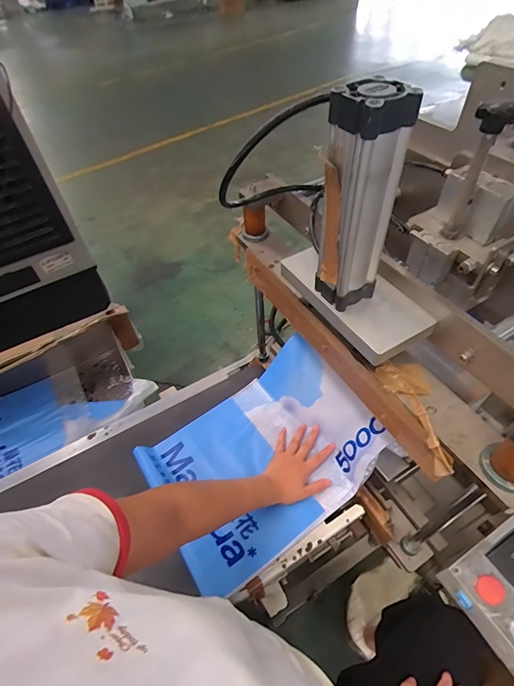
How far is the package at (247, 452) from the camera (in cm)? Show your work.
Edge pixels: (181, 556), (371, 413)
Real span: about 44.5 cm
Apparent span = sqrt((371 - 181)^2 + (556 - 413)^2) = 238 px
Focal length: about 370 px
Depth = focal length * real span / apparent span = 370 * 44.5 / 238 = 69.2 cm
